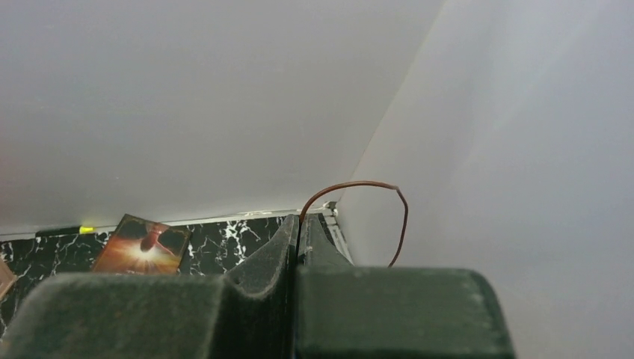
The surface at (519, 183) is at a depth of 42.8 cm.
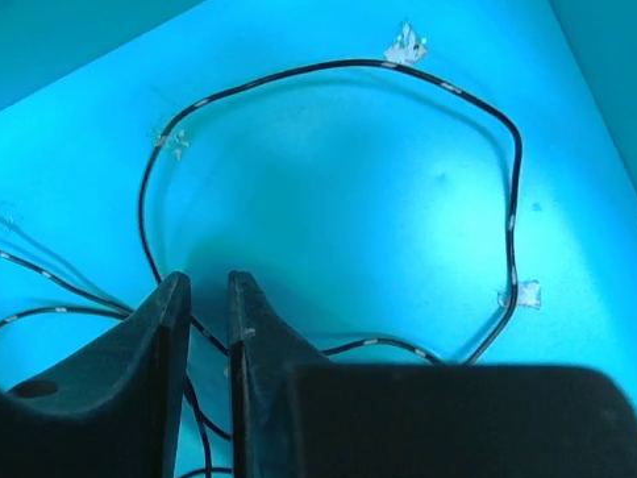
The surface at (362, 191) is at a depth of 14.8 cm.
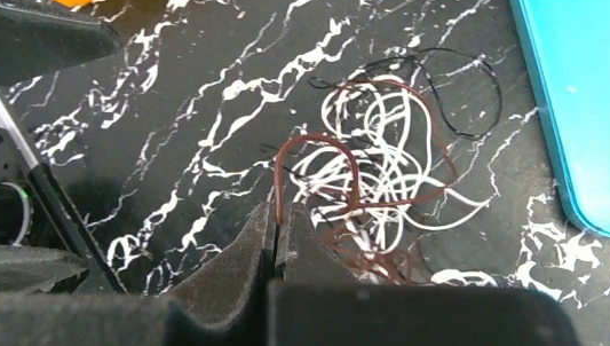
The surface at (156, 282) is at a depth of 40.7 cm.
